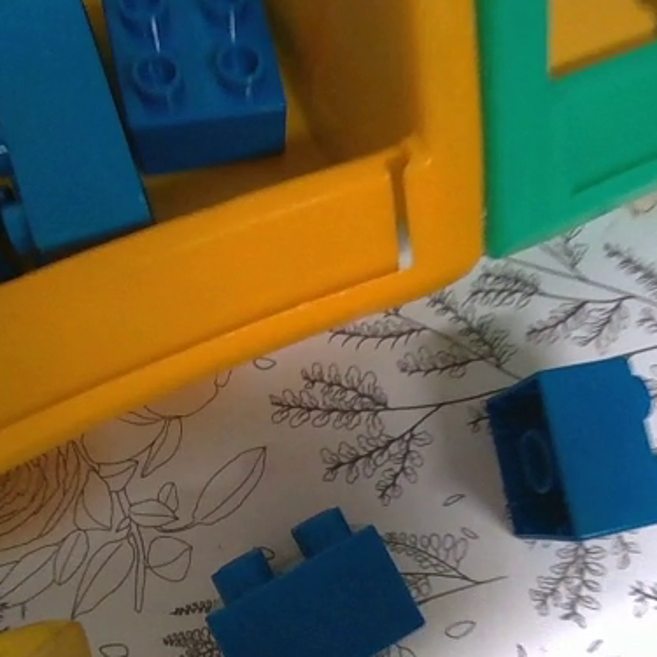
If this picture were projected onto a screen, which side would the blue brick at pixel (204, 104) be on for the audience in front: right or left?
left
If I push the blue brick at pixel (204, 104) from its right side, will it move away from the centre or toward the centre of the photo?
away from the centre
